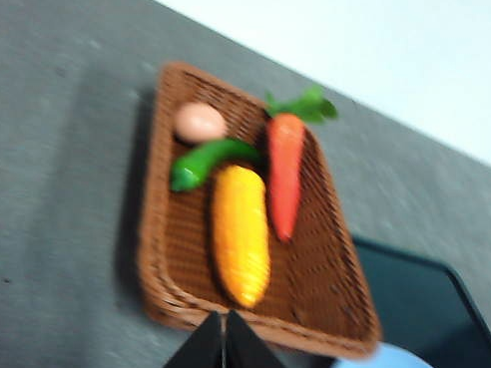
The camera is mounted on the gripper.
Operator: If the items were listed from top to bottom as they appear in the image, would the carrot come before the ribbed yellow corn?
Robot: yes
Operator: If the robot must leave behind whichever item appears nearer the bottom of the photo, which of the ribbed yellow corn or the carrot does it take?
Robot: the carrot
